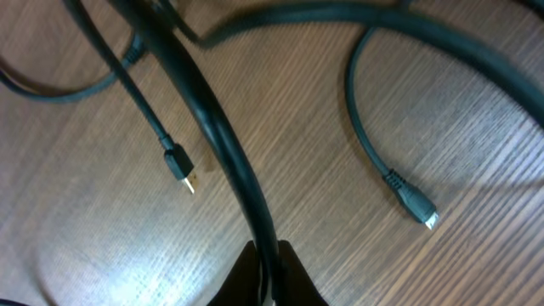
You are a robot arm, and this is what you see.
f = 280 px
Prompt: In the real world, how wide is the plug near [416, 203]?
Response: 1.5 cm

